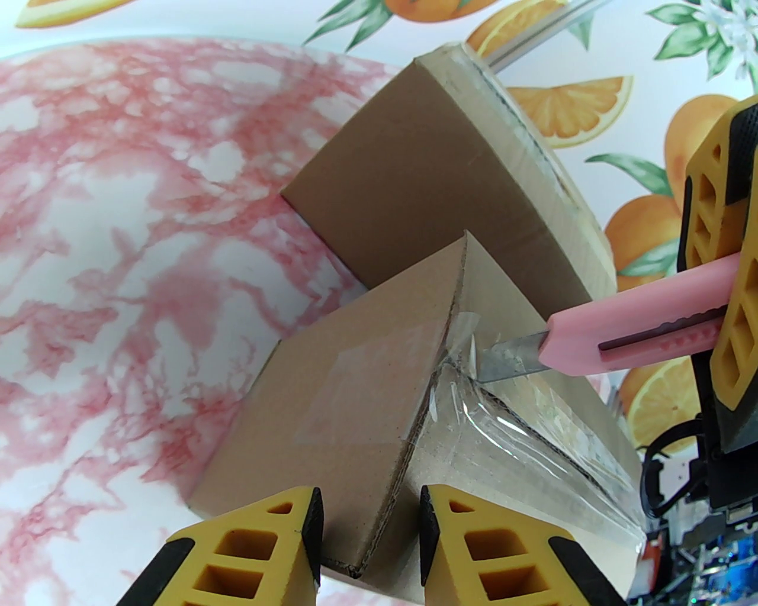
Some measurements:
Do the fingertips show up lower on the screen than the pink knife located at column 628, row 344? yes
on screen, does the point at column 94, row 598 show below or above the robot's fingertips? below
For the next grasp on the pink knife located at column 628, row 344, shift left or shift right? right
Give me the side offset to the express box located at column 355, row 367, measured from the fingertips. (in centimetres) 0.3 cm right
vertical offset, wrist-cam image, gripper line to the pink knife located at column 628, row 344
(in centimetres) 3.7 cm up
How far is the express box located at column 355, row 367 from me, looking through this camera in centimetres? approximately 14.9 cm
